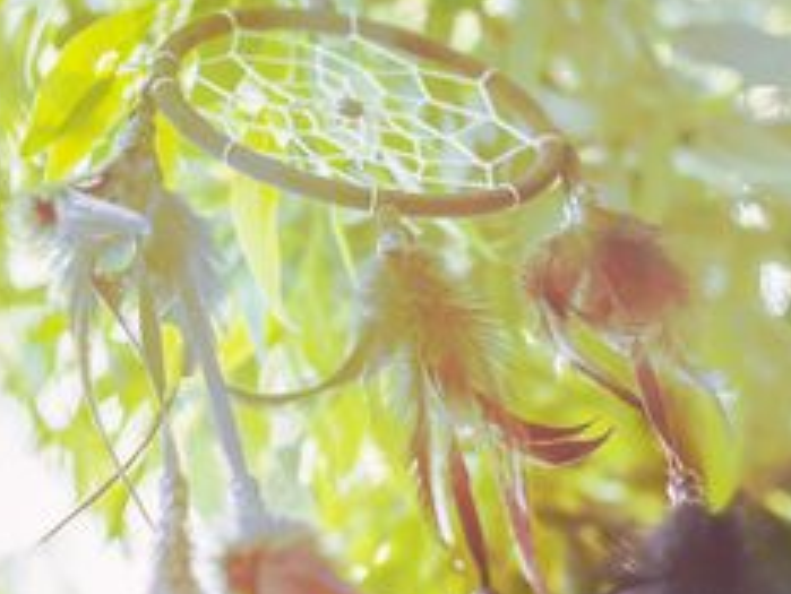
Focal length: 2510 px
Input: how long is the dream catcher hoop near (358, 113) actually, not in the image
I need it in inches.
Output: About 6.7 inches.
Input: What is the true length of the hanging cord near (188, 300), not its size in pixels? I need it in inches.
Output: About 6.9 inches.
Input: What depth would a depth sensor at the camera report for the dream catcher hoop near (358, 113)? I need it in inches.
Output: About 39.6 inches.
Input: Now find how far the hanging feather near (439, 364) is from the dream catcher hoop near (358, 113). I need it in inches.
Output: About 5.0 inches.
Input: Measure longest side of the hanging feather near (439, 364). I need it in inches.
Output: About 4.0 inches.
